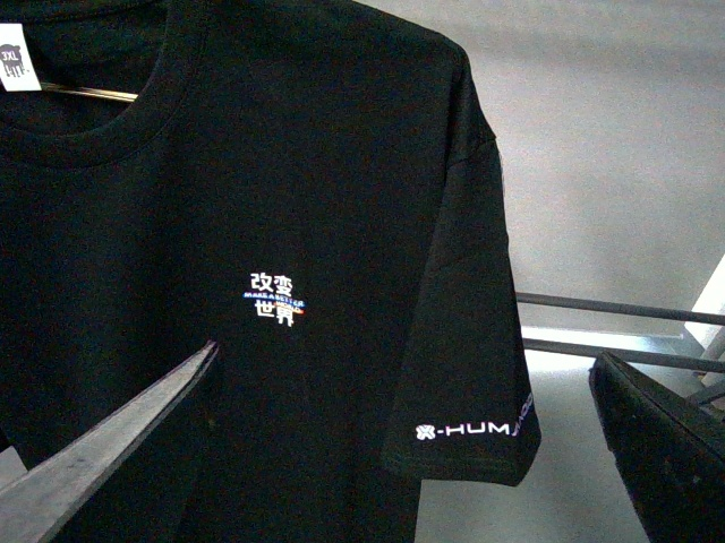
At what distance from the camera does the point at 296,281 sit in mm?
320

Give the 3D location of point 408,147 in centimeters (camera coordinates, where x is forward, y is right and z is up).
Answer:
(27.8, 2.8, 8.0)

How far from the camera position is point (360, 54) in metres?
0.259

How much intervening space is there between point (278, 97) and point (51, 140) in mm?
125

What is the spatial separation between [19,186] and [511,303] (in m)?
0.308

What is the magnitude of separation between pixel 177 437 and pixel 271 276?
0.792 ft

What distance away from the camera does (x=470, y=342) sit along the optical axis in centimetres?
29.8

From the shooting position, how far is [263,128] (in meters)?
0.265

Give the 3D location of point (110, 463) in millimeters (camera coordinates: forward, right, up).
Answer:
(65, -36, -27)

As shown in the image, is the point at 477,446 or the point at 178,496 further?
the point at 477,446

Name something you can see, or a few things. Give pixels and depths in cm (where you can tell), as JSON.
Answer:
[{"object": "white neck label", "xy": [17, 62]}, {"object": "T-shirt", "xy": [284, 204], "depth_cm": 29.0}]

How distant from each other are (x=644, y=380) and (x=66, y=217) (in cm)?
29.9

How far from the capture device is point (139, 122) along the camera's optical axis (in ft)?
0.806

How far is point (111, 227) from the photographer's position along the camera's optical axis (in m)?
0.268

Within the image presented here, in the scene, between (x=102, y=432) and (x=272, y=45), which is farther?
(x=272, y=45)

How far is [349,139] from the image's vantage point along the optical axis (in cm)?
27.4

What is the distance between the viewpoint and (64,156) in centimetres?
24.9
